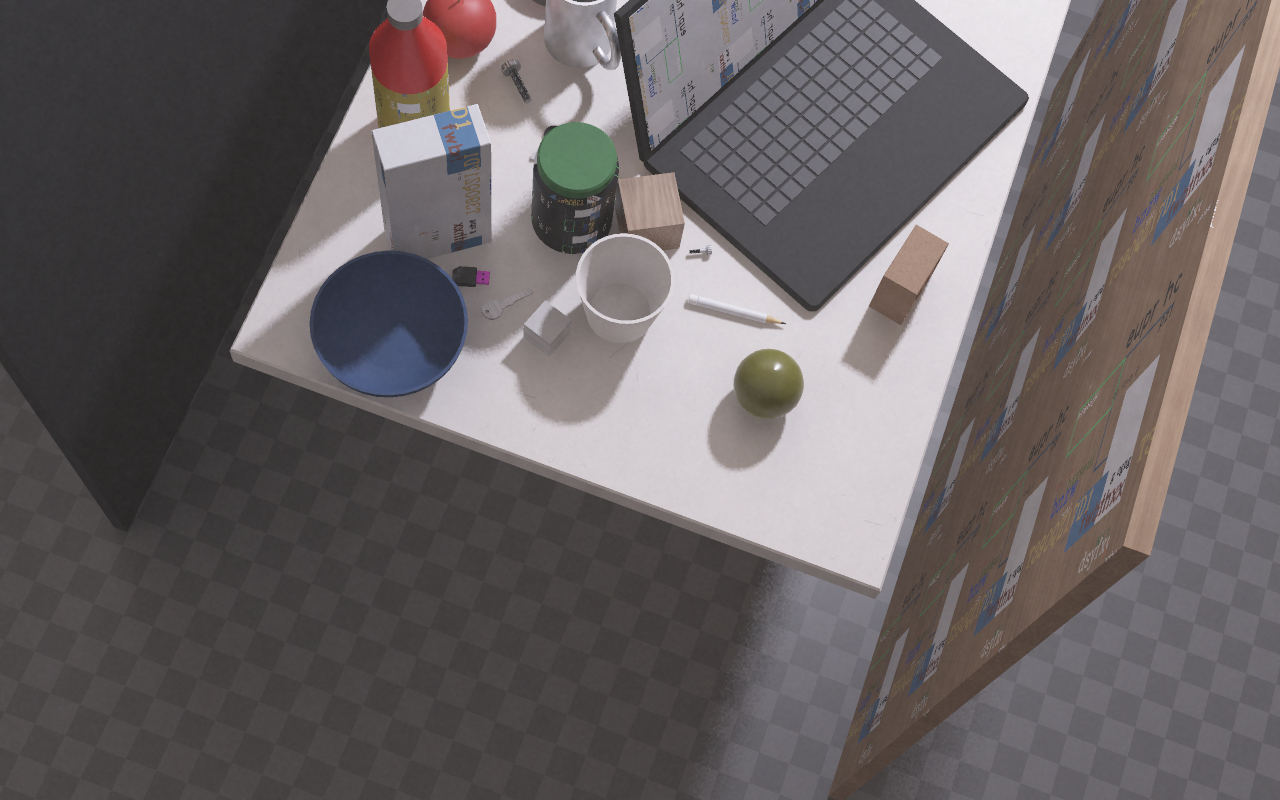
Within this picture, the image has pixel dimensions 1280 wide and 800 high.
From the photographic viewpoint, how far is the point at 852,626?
2.50 m

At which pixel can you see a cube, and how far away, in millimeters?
(547, 328), 1623 millimeters

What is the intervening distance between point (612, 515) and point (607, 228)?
917 millimetres

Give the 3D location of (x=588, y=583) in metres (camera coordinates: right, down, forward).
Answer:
(-0.071, 0.254, 2.490)

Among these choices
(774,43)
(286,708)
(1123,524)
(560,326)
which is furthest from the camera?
(286,708)

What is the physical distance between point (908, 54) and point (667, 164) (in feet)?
0.90

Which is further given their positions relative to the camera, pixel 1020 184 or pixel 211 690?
pixel 1020 184

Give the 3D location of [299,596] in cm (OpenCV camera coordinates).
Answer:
(-46.5, 26.8, 245.3)

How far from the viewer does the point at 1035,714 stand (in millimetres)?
2472

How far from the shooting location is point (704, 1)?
1625mm

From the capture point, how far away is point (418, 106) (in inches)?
63.33

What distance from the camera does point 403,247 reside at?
1.63m

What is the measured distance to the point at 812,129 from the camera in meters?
1.74

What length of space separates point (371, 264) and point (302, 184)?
109.7 centimetres

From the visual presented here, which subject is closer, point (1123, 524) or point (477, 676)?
point (1123, 524)

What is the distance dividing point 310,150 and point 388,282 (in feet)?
3.59

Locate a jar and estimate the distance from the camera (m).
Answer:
[574, 187], 1.568 m

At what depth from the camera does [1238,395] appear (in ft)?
8.75

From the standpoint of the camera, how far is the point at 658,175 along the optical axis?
1.66 meters
